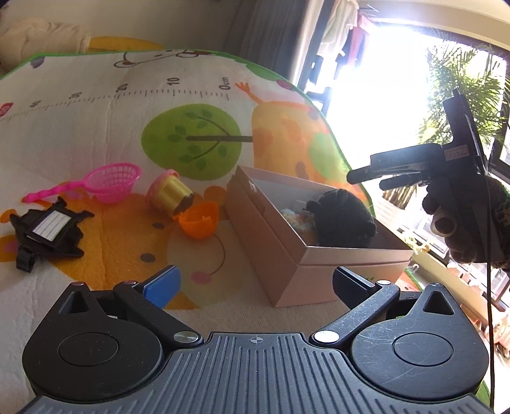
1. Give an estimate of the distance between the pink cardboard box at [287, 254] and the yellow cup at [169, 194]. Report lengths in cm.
Around 15.4 cm, point to point.
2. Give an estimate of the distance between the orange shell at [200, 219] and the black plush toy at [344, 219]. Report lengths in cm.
Around 16.6 cm, point to point.
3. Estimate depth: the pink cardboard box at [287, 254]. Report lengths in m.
It's about 0.200 m away.
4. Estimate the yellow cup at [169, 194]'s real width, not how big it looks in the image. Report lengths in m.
It measures about 0.045 m.
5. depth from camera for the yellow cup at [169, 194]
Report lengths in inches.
10.4 in.
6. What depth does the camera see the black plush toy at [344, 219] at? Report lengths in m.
About 0.266 m from the camera.
